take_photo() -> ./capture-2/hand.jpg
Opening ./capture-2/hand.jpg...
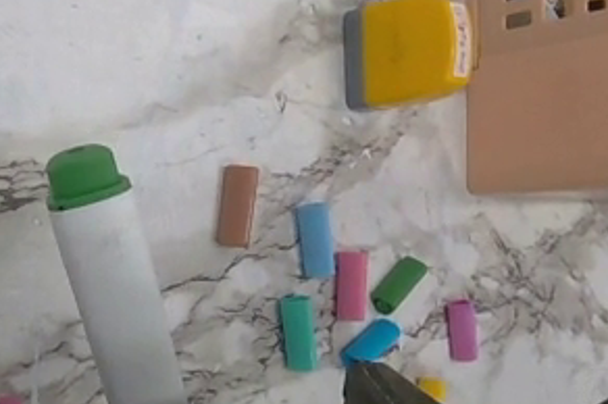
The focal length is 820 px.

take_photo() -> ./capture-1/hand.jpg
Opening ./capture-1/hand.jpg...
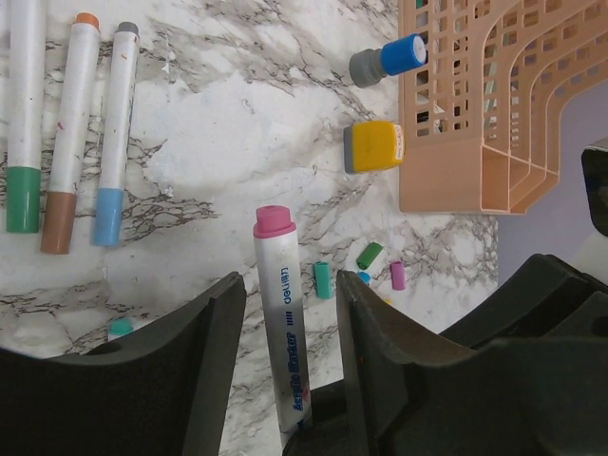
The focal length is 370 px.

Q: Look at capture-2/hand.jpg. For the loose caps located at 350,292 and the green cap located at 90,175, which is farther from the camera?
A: The loose caps
